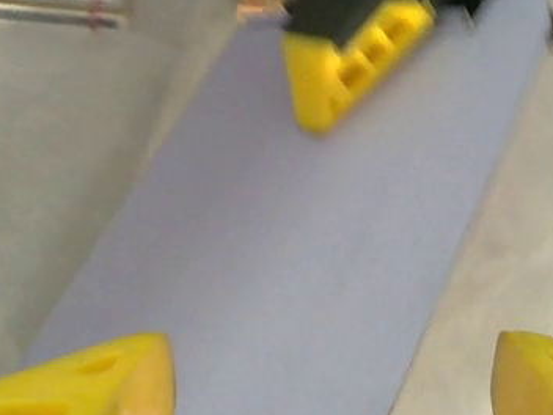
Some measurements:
The remaining forward travel before the fingers are even with the paper box at (x=291, y=242) is 0.11 m.
Aligning the TCP with the paper box at (x=291, y=242) requires a shift to the left.
